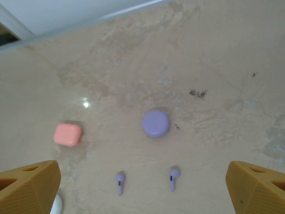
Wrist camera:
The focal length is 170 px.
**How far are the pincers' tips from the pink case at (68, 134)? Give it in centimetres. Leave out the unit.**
30.1

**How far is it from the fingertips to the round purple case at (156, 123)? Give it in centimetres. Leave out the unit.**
21.4

